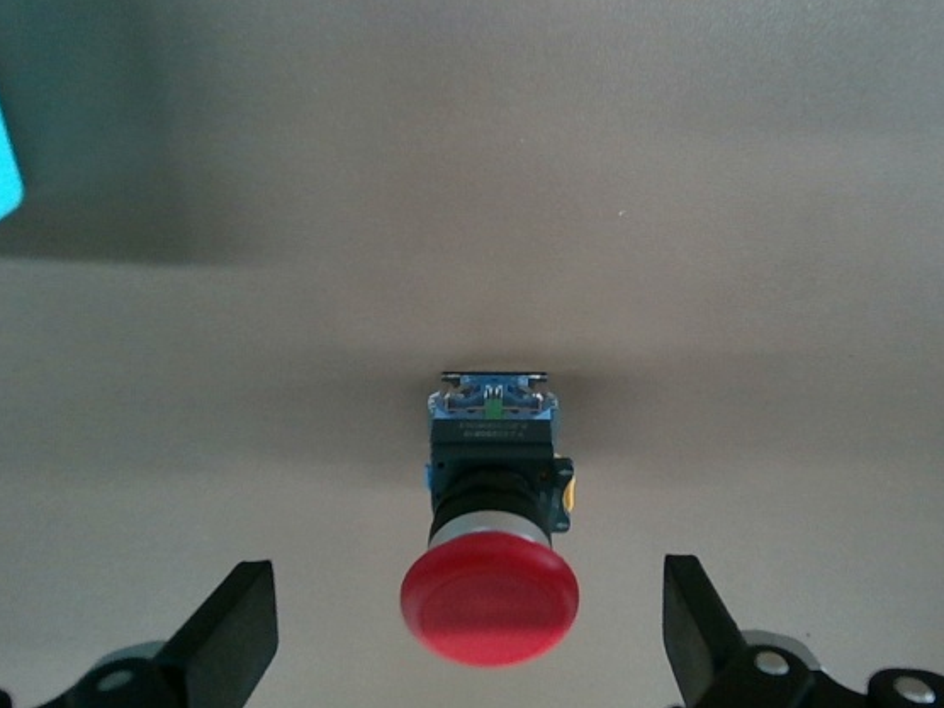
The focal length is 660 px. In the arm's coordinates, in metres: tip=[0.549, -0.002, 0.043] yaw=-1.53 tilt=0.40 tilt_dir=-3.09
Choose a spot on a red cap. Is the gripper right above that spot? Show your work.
Red cap: at (488, 603)
Where the gripper would land: (473, 573)
Error right in the picture ≈ 0.004 m
Error up in the picture ≈ 0.004 m
Picture right, in the arm's axes = (cos(yaw), sin(yaw)) = (cos(-1.53), sin(-1.53)) = (0.041, -0.999)
Picture up, in the arm's axes = (-sin(yaw), cos(yaw)) = (0.999, 0.041)
Move = error right · picture right + error up · picture up = 0.004 · (0.041, -0.999) + 0.004 · (0.999, 0.041) = (0.004, -0.004) m
Goal = tip + move = (0.549, -0.002) + (0.004, -0.004) = (0.553, -0.006) m
Distance to move = √(0.004² + (-0.004)²) = 0.006 m
Lined up (within 0.02 m)? 0.006 < 0.02, so yes
